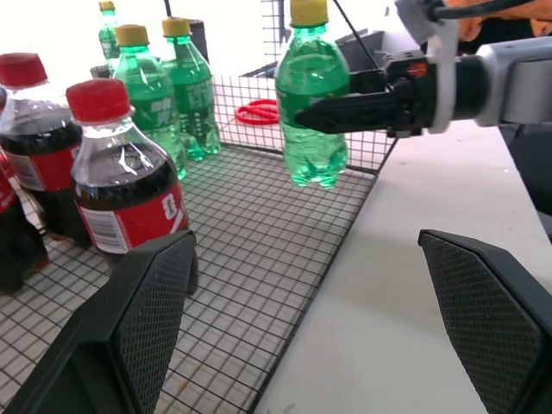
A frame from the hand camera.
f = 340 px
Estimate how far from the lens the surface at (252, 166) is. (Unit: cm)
41.4
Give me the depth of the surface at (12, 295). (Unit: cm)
25.8
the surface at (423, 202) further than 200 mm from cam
Yep.
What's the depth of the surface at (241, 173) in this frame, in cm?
40.2
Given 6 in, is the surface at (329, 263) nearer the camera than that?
Nope.
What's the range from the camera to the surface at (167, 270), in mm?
81
